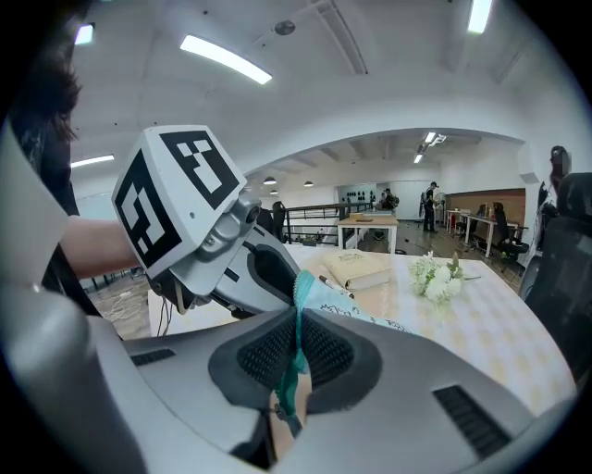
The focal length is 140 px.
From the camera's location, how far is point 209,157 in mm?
96

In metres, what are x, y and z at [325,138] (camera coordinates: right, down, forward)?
(0.514, -2.029, 2.399)

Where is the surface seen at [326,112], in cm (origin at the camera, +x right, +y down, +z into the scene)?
(53.1, -254.3, 217.8)

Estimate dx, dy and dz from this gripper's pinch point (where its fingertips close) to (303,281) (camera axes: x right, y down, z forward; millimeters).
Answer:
(11, -14, 21)

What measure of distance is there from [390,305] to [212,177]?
40.7cm

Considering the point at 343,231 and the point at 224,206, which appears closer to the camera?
the point at 224,206

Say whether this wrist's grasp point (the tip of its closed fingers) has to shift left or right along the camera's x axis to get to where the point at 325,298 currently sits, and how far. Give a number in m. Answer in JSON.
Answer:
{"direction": "right", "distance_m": 0.030}

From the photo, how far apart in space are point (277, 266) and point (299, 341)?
0.281ft

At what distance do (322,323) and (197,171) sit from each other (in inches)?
4.99

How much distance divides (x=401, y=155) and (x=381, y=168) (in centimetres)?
93.0

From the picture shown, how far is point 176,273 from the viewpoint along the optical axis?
0.080 m

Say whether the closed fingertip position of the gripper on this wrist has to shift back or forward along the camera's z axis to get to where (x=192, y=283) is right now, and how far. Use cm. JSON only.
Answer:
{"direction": "back", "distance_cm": 2.1}

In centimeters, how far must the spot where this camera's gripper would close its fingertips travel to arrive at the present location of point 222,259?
6.8

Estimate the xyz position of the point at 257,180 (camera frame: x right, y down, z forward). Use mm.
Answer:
(-1711, -2417, 5329)

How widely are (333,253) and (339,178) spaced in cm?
536.4

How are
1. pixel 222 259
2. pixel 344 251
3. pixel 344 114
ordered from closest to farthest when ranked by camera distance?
1. pixel 222 259
2. pixel 344 251
3. pixel 344 114

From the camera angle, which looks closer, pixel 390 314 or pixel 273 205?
pixel 390 314

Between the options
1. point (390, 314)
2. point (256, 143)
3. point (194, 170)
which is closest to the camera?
point (194, 170)

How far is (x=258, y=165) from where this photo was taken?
3457 millimetres

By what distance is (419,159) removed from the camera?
366.0cm

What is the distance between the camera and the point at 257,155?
3.379m

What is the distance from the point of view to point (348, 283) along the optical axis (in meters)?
0.367

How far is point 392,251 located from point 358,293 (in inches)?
62.81

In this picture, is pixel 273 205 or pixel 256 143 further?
pixel 256 143

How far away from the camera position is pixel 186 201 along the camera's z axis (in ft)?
0.230

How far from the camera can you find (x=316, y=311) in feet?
0.263

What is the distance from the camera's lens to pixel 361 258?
1.557 ft
